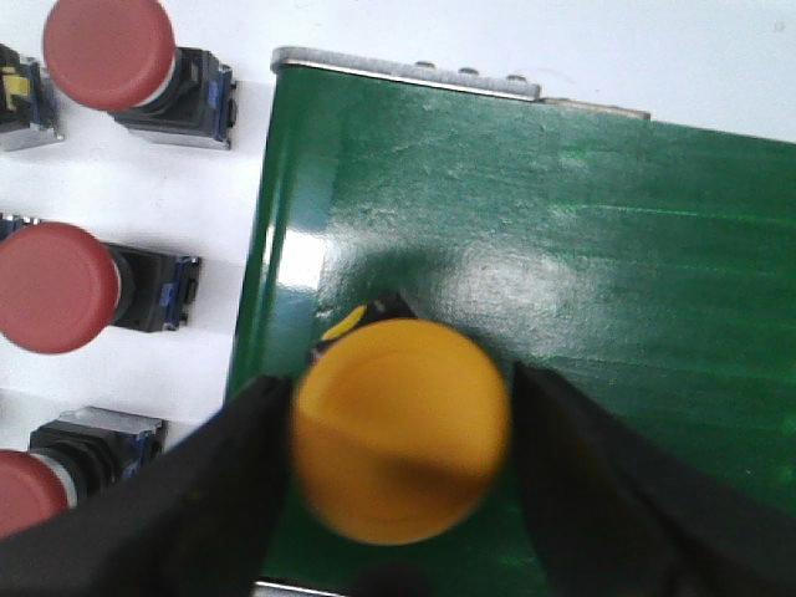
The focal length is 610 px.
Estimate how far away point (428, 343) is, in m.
0.106
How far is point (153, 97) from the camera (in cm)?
18.8
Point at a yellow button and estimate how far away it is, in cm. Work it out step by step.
Location: (402, 409)
Endpoints: (400, 320), (400, 542)
Size in pixels = 542 - 320 = 222 px
Actual size ≈ 3.7 cm
Depth = focal length × actual size / size in pixels = 610 × 3.7 / 222 = 10.2 cm
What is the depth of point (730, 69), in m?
0.245
